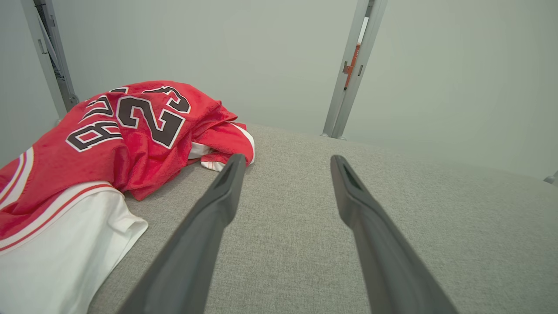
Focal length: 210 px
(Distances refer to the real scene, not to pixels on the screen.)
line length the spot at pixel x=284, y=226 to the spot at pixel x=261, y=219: 28 millimetres
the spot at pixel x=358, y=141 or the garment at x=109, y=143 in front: the garment at x=109, y=143
